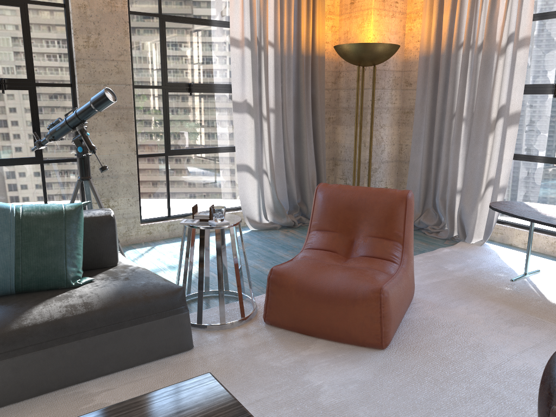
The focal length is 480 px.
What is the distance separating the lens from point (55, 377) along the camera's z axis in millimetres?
2211

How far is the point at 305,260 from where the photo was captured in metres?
2.97

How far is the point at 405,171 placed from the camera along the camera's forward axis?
5513mm

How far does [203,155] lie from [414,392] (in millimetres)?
3258

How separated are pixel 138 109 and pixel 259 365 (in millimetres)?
2830

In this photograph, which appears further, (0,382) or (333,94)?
(333,94)

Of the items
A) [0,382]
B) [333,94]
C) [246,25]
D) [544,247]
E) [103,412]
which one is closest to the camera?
[103,412]

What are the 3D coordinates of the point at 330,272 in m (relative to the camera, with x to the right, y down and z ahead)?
(0.31, 0.37, 2.81)

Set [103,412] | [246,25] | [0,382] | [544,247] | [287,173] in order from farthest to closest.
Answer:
[287,173], [246,25], [544,247], [0,382], [103,412]

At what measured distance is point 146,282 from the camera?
8.39 feet

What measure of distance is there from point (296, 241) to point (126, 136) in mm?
1844

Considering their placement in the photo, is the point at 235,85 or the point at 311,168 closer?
the point at 235,85

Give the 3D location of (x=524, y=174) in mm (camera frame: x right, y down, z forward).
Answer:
(2274, -318, 4437)

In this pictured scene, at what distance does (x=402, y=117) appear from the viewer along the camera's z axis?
546 centimetres

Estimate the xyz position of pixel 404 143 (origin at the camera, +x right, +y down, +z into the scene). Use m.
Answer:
(1.44, -0.74, 5.48)

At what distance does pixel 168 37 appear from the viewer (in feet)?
14.5

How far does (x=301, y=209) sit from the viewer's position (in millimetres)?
5217

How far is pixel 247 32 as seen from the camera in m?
4.65

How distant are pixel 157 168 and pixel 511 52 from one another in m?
3.36

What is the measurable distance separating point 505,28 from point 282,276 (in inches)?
119

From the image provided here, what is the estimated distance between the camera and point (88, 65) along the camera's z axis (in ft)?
13.2

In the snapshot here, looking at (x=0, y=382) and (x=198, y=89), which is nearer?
(x=0, y=382)

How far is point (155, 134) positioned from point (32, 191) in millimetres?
1167
